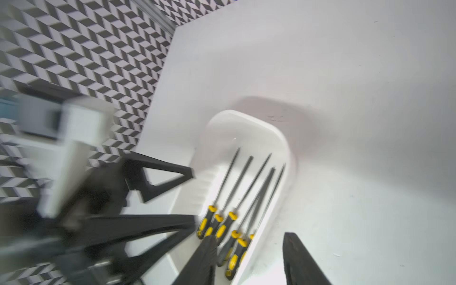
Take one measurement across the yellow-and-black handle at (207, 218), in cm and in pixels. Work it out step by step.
Actual size ~ 6.1 cm
Endpoints: (198, 237), (213, 206)
Size in the image = sqrt((213 - 198)**2 + (237 - 206)**2) = 34 px
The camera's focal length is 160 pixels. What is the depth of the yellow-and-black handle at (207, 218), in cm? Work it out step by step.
Depth = focal length * actual size / size in the image = 160 * 6.1 / 34 = 28.7 cm
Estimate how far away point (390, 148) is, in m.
0.182
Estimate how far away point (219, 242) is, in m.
0.268
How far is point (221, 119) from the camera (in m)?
0.277
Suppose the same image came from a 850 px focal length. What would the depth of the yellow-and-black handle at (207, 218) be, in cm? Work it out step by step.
Depth = focal length * actual size / size in the image = 850 * 6.1 / 34 = 152.5 cm
